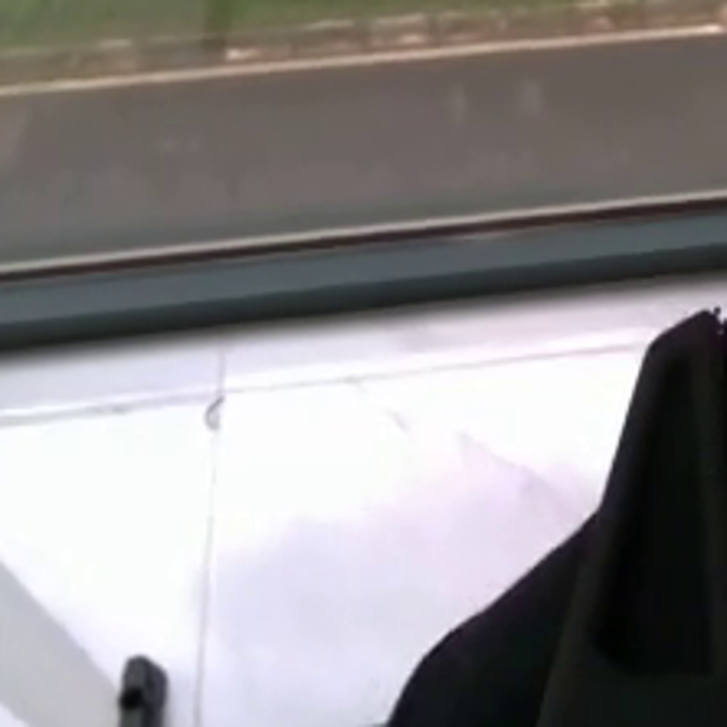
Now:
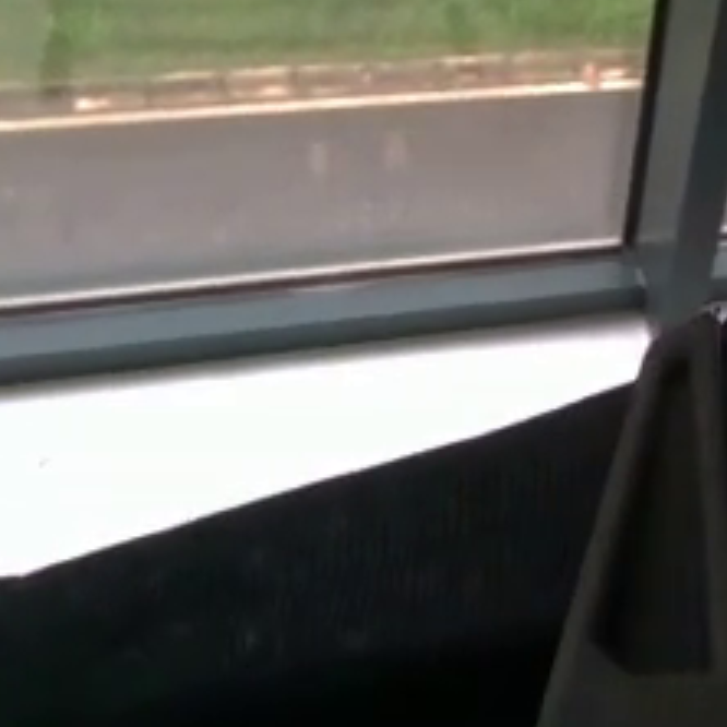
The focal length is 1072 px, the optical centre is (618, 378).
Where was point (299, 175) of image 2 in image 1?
[452, 123]
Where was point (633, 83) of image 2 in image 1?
out of view
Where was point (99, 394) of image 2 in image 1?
[260, 343]
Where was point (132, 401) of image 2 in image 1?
[291, 350]
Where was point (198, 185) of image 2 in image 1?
[353, 134]
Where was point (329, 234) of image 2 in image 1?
[480, 183]
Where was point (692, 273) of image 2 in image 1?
out of view
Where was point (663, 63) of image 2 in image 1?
out of view
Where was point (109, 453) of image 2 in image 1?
[270, 402]
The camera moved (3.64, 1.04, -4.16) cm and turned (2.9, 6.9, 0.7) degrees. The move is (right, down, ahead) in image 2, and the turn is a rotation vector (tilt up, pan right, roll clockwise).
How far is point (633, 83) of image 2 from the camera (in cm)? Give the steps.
Same point in image 1: out of view, so can't triangulate
Estimated depth ~ 145.9 cm
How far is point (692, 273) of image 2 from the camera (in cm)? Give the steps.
Same point in image 1: out of view, so can't triangulate
Estimated depth ~ 152.1 cm
